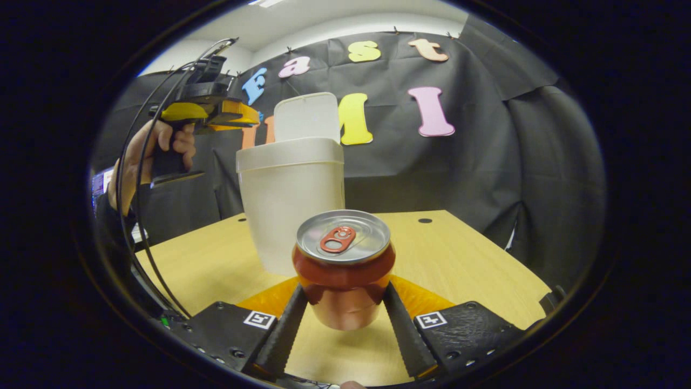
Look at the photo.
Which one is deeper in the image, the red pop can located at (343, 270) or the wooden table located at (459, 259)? My answer is the wooden table.
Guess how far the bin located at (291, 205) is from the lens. 29.5 cm from the camera.
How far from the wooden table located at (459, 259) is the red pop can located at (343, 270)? They're about 37.9 cm apart.
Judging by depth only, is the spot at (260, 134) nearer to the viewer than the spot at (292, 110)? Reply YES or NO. NO.
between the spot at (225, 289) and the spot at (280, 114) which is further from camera The spot at (280, 114) is more distant.
